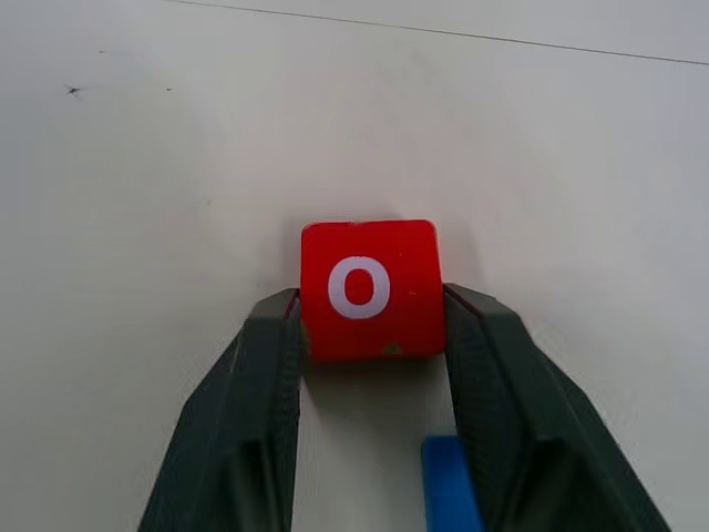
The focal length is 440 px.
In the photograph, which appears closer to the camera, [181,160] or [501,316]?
[501,316]

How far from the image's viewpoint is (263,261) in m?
0.11

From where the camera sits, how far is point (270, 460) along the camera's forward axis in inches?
2.43

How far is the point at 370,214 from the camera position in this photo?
115 mm

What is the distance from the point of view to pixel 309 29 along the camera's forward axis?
13.3 centimetres

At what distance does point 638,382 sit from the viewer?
0.326 feet

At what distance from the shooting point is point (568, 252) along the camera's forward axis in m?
0.11

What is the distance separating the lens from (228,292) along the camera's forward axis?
0.11 meters

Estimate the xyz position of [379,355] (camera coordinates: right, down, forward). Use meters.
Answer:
(0.007, 0.019, 0.091)

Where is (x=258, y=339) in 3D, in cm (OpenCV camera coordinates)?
(-1.5, 1.2, 7.2)

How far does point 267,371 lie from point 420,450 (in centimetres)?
4.5

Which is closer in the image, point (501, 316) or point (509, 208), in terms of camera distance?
point (501, 316)

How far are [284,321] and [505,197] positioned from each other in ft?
0.23

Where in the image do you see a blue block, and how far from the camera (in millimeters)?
(449, 488), 86 millimeters

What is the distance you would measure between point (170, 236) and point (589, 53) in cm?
13.5

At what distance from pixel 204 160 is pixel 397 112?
55 millimetres

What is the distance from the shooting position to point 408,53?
0.428 feet
